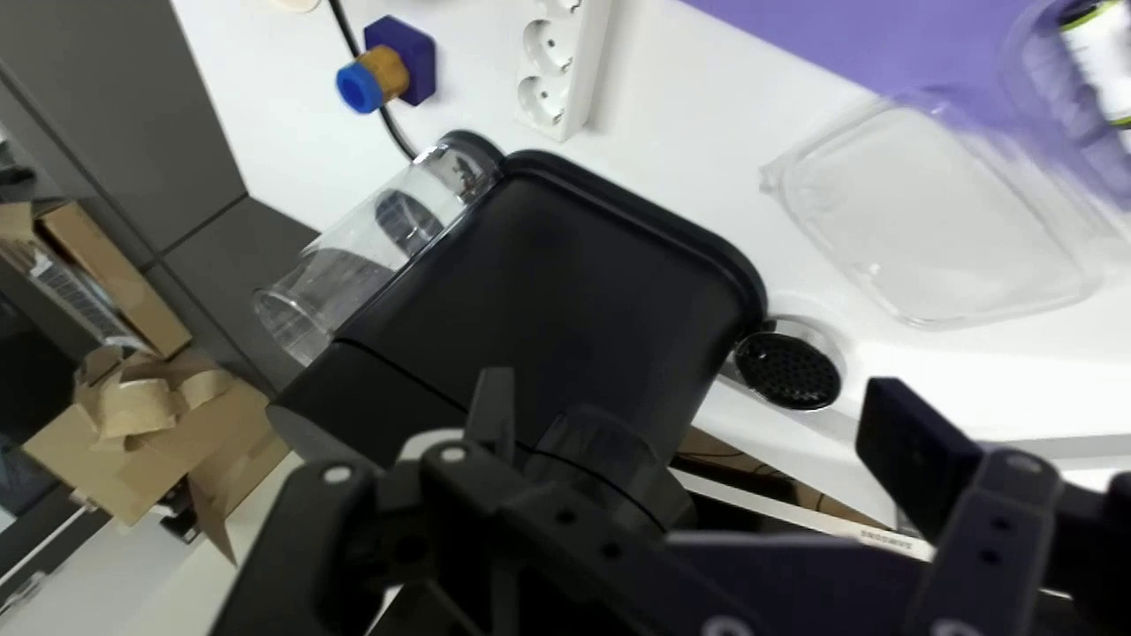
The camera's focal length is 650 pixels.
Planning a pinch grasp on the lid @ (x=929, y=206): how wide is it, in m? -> 0.185 meters
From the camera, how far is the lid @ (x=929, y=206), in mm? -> 416 millimeters
